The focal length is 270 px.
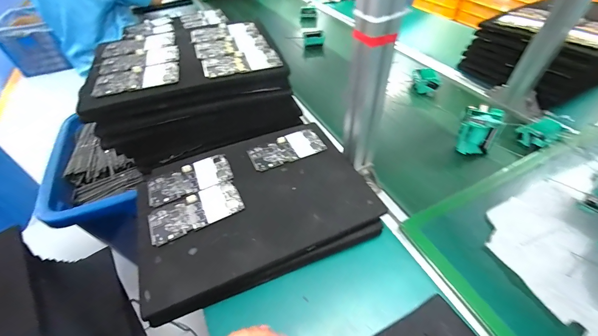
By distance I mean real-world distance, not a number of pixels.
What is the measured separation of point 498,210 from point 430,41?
4.387 feet

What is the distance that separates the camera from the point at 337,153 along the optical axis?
485mm

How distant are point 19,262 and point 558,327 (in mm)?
780

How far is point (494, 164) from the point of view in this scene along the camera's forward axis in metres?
0.520

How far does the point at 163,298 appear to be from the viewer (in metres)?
0.324

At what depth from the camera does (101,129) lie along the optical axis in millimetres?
444

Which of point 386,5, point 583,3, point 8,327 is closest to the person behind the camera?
point 386,5

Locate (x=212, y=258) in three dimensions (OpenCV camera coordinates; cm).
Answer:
(-11.5, 12.0, 35.8)

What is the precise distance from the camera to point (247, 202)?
1.332ft

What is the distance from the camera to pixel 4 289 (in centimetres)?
42.2

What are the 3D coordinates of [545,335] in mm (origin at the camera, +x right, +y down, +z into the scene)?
(284, 193, 309)

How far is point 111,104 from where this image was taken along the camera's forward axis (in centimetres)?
41.3

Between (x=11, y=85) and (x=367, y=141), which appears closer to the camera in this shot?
(x=367, y=141)

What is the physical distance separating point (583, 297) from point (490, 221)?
0.412 feet

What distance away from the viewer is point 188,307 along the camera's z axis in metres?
0.343

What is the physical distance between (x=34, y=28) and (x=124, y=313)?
2.012 metres

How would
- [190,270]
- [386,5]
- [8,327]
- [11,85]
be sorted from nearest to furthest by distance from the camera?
1. [386,5]
2. [190,270]
3. [8,327]
4. [11,85]

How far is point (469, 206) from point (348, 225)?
211mm

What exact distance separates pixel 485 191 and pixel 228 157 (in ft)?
1.475

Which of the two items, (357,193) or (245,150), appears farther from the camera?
(245,150)

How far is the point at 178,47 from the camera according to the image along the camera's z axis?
52.0 cm

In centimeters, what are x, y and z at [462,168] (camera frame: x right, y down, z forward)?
(33.5, 0.1, 54.9)
